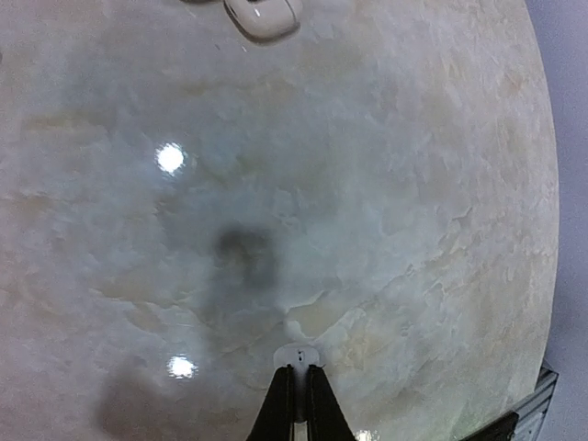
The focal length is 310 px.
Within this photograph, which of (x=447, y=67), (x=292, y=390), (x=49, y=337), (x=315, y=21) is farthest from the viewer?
(x=447, y=67)

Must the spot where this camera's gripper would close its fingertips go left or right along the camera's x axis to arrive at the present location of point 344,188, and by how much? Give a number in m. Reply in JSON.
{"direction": "right", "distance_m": 0.031}

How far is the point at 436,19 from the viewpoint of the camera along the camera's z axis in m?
0.23

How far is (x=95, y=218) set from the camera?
16.2 cm

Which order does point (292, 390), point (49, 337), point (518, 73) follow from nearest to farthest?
point (292, 390), point (49, 337), point (518, 73)

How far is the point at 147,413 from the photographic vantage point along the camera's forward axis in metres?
0.17

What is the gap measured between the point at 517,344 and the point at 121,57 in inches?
18.13

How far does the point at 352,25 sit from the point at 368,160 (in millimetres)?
107

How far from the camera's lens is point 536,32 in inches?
11.82

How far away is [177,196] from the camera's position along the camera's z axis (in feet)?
0.58

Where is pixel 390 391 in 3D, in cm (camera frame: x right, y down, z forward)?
(7.9, 14.4, 22.6)

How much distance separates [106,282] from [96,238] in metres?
0.03

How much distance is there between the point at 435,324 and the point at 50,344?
0.29m

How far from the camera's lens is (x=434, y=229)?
0.23 meters

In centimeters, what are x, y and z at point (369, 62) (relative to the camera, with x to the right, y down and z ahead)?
(5.6, -11.7, 21.0)

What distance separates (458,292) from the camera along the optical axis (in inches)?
9.54

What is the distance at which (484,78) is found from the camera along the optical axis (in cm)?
24.9

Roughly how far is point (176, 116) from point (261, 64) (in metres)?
0.06

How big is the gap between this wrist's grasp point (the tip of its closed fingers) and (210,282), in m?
0.11

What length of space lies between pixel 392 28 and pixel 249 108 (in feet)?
0.47

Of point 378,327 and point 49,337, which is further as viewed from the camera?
point 378,327

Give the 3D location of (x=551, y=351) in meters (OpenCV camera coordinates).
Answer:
(0.382, 0.197, 0.329)

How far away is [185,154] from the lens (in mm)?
177

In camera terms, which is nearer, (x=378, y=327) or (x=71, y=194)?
(x=71, y=194)

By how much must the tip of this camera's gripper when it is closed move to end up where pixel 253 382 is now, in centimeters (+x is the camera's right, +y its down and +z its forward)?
(-3.0, 5.9, 10.0)

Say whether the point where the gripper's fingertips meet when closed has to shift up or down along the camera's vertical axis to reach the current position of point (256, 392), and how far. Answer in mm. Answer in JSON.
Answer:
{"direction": "down", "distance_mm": 68}

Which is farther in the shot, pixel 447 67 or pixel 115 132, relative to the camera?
pixel 447 67
